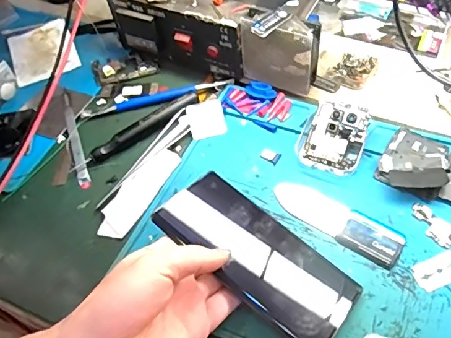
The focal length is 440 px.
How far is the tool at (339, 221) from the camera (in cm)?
39.2
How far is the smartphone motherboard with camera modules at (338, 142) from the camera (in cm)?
43.9
